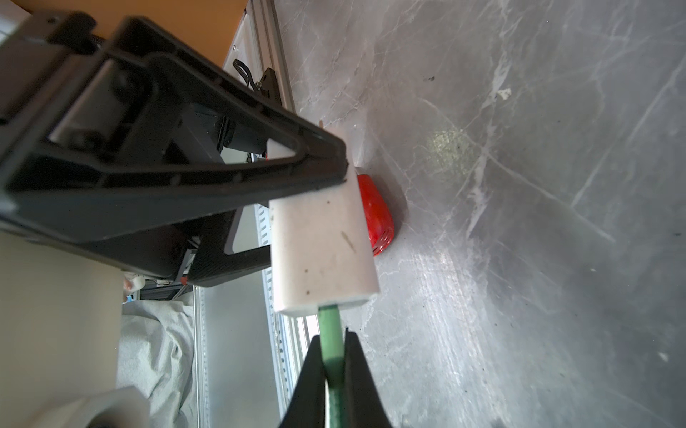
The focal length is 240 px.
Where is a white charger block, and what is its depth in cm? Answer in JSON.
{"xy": [322, 257], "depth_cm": 6.8}
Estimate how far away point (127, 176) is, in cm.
5.9
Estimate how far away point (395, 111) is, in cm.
20.6
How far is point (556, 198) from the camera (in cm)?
12.7
